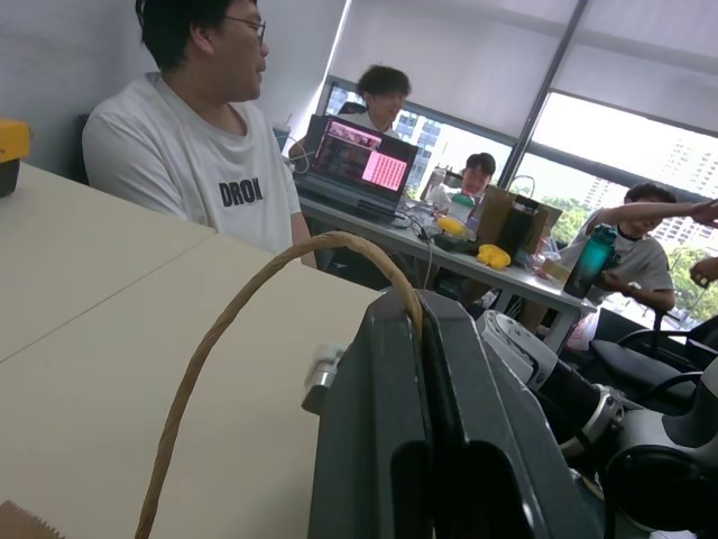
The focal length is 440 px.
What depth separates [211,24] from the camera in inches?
31.62

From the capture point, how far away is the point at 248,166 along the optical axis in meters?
0.92

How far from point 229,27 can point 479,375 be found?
0.92 metres

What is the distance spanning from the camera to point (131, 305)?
17.02 inches

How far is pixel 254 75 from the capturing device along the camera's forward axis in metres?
0.88

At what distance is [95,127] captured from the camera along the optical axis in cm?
72.8

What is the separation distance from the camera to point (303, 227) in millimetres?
1114

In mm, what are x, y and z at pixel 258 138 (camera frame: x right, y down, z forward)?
(-217, -287, 956)

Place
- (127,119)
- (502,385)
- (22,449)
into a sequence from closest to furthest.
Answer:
(502,385)
(22,449)
(127,119)

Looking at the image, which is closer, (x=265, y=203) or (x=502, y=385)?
(x=502, y=385)

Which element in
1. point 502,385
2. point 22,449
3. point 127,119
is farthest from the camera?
point 127,119

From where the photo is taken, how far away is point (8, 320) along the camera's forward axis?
35.4 cm

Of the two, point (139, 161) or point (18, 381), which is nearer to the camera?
point (18, 381)

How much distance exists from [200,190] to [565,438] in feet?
2.35

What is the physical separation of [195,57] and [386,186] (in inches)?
26.81

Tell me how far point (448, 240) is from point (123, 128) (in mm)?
861

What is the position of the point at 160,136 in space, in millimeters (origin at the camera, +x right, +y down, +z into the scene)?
(-348, -236, 771)

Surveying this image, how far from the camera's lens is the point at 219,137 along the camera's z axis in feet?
2.81

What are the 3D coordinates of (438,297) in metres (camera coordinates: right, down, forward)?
(0.015, 0.005, 0.087)

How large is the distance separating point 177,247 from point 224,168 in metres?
0.32

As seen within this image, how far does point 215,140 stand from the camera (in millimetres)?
850

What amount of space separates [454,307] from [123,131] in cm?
80.2

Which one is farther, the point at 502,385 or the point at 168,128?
the point at 168,128
